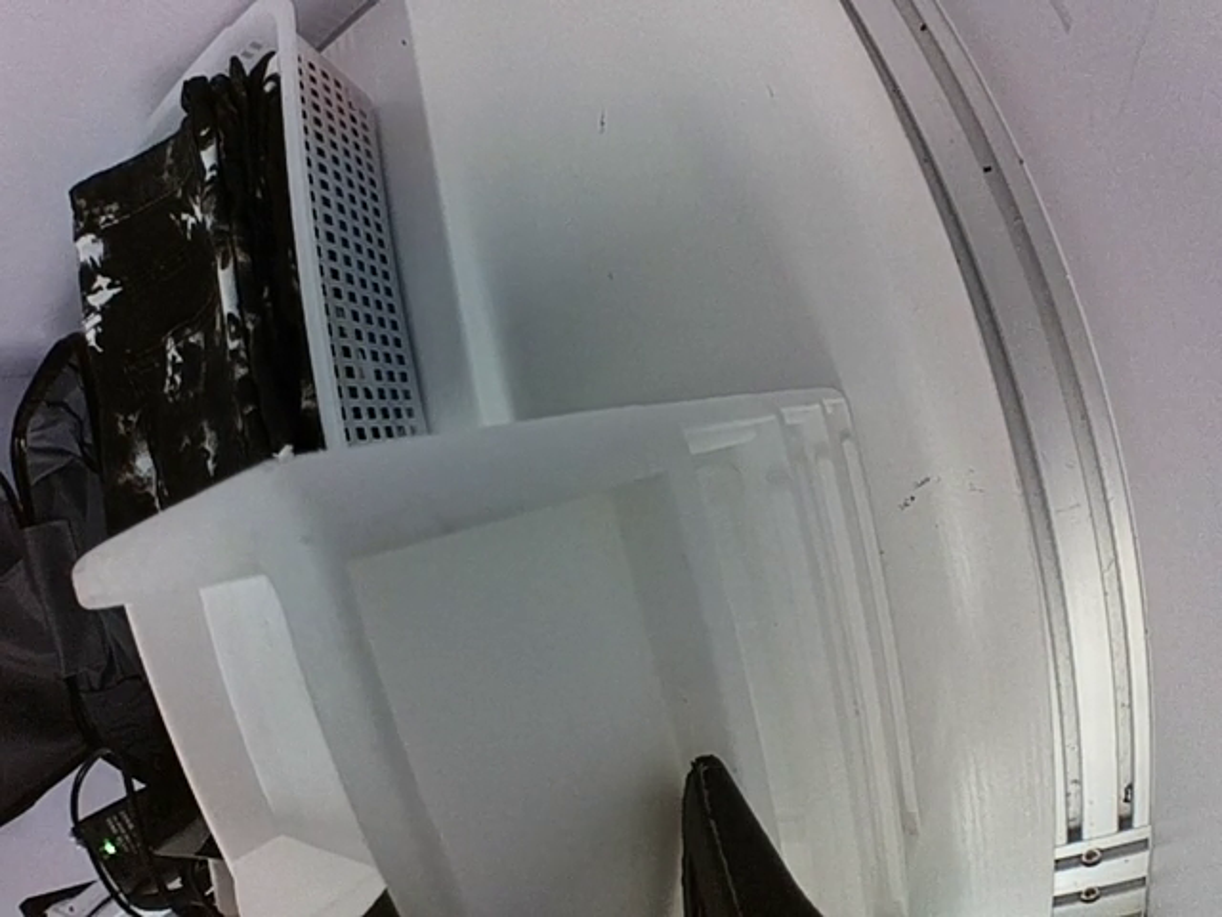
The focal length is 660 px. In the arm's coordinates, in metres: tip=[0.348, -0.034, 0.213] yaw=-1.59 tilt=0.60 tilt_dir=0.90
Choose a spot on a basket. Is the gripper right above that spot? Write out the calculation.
Basket: at (354, 287)
Spot straight below the gripper: (825, 525)
Offset right in the image ≈ -0.222 m
Offset up in the image ≈ 0.120 m
Image right, in the arm's axes = (cos(yaw), sin(yaw)) = (cos(-1.59), sin(-1.59)) = (-0.019, -1.000)
Image up, in the arm's axes = (-sin(yaw), cos(yaw)) = (1.000, -0.019)
Move = offset right × image right + offset up × image up = -0.222 × (-0.019, -1.000) + 0.120 × (1.000, -0.019) = (0.124, 0.220) m
Target = tip + move = (0.348, -0.034) + (0.124, 0.220) = (0.472, 0.186) m
Distance to move = √(0.124² + 0.220²) = 0.253 m
Lined up (within 0.02 m)? 0.253 ≥ 0.02, so no
